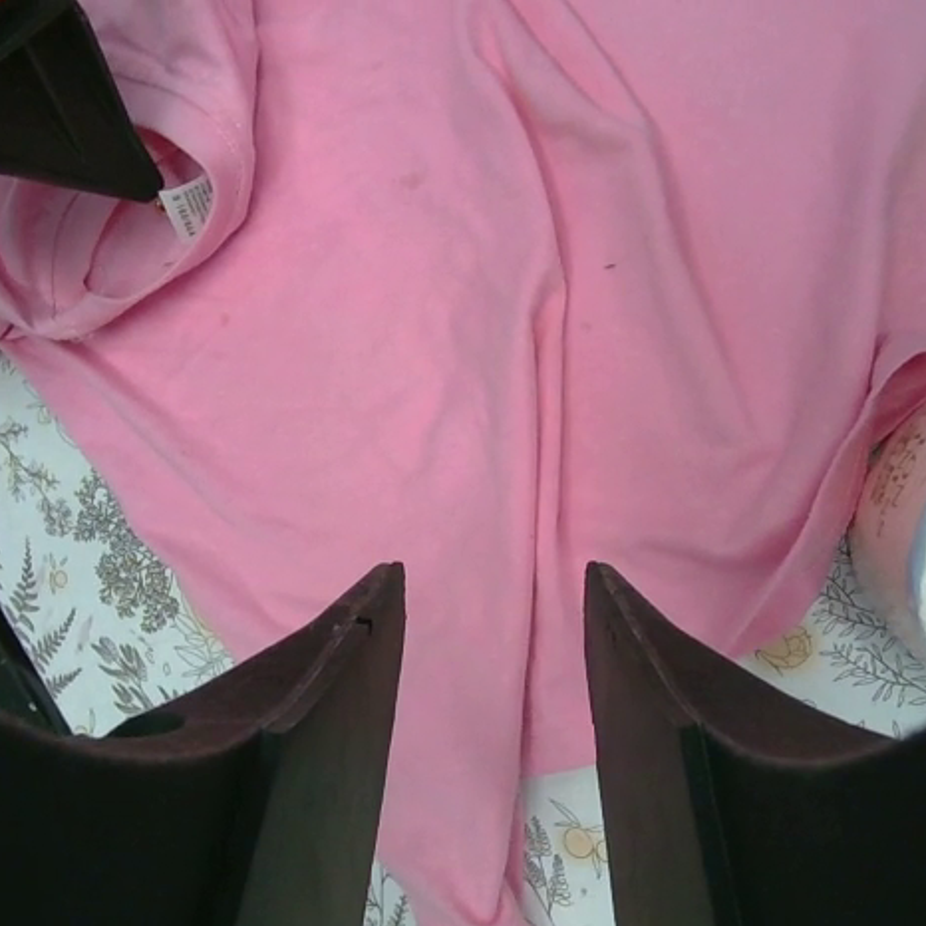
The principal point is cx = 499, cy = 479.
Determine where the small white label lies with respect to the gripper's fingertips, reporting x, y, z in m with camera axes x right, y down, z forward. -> (-0.124, -0.130, 0.163)
